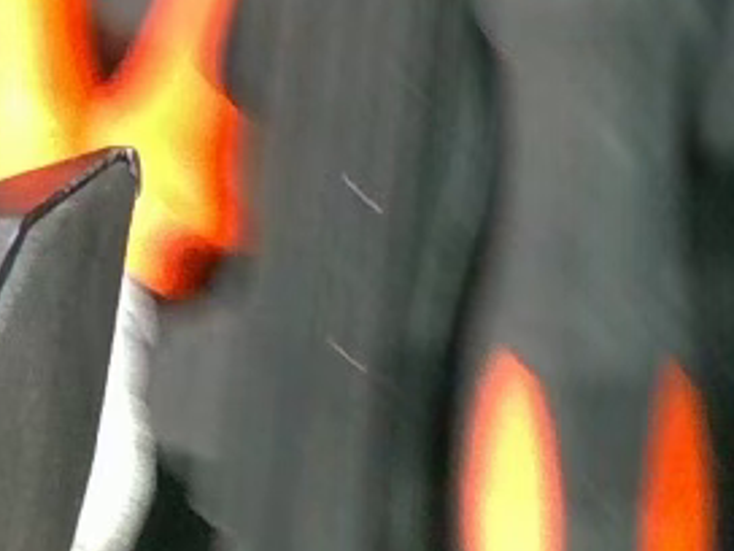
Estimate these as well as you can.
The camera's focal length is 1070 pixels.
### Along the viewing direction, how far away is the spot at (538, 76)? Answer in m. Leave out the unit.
0.115

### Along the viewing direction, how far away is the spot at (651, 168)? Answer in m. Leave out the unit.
0.109

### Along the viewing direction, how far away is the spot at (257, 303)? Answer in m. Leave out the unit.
0.123

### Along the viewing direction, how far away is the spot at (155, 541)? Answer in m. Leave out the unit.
0.134

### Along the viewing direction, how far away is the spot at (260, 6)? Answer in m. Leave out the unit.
0.125

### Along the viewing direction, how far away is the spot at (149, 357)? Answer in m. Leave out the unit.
0.134

